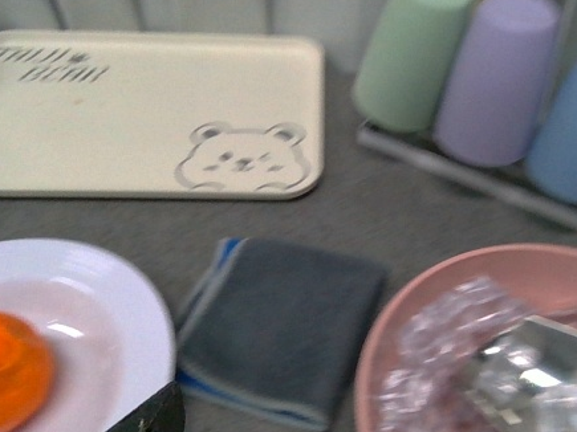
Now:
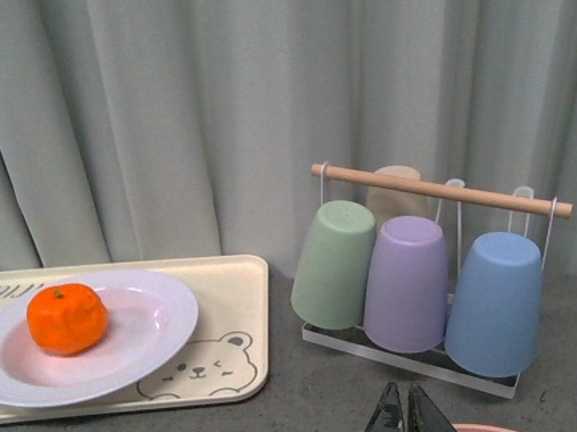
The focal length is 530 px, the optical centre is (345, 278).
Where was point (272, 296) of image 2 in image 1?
[325, 89]
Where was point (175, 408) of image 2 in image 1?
[218, 200]
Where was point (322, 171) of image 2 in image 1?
out of view
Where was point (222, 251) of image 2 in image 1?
[271, 29]
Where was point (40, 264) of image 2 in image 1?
[62, 25]
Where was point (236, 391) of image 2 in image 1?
[284, 189]
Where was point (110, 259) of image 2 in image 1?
[142, 26]
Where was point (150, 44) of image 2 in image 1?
out of view
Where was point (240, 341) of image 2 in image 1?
[288, 136]
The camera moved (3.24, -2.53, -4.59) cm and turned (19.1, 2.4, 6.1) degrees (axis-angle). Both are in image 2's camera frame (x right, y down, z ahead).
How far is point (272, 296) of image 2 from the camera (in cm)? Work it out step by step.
Match in image 1: (325, 89)
Lens distortion: small
Corrected for the turn = (325, 89) rotated by (-19.1, -2.4, -6.1) degrees = (295, 277)
Shift in x = 295 − 272 = 23 px
Pixels from centre = 295 − 345 = -50 px
Depth = (focal length × move right − pixels from centre × move ahead) / shift = (530 × 3.24 − (-50) × (-4.59)) / 23 = (1717.2 − 229.5) / 23 = 1487.7 / 23 = 64.7 cm
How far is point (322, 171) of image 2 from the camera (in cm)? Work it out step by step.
Match in image 1: out of view, so can't triangulate
Depth by eye ≈ 53.4 cm
